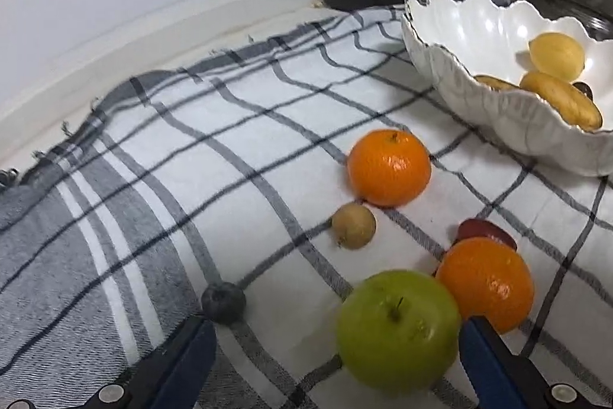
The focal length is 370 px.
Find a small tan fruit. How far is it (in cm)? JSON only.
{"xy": [353, 222], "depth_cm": 18.3}
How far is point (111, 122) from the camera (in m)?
0.28
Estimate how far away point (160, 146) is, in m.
0.26
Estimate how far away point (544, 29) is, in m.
0.33
